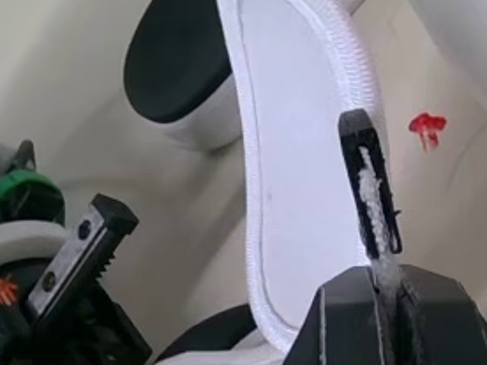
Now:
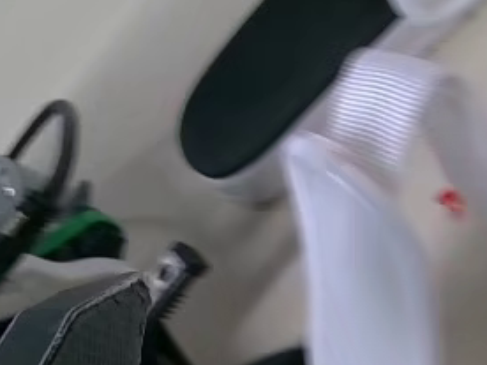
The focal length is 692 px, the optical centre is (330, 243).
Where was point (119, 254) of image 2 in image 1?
[56, 218]
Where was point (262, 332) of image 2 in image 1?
[216, 296]
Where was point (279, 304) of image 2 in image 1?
[234, 263]
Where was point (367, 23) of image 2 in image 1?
out of view
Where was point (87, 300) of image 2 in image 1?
on the gripper
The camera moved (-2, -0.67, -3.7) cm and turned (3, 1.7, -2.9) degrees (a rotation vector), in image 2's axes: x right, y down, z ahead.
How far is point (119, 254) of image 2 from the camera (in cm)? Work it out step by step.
Match in image 1: (56, 218)
Lens distortion: small
Corrected for the turn = (56, 218) rotated by (-3, -1.7, 2.9) degrees = (33, 240)
Parallax in x = 33 - 119 = -86 px
Pixels from centre = 33 - 330 = -297 px
Depth = (focal length * move right - pixels from centre * move ahead) / parallax = (692 * (-2) - (-297) * (-3.7)) / (-86) = (-1384 - 1098.9) / (-86) = -2482.9 / (-86) = 28.9 cm
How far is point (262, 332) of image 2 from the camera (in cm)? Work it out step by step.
Match in image 1: (216, 296)
Lens distortion: small
Corrected for the turn = (216, 296) rotated by (-3, -1.7, 2.9) degrees = (191, 327)
Parallax in x = 191 - 262 = -71 px
Pixels from centre = 191 - 330 = -139 px
Depth = (focal length * move right - pixels from centre * move ahead) / parallax = (692 * (-2) - (-139) * (-3.7)) / (-71) = (-1384 - 514.3) / (-71) = -1898.3 / (-71) = 26.7 cm
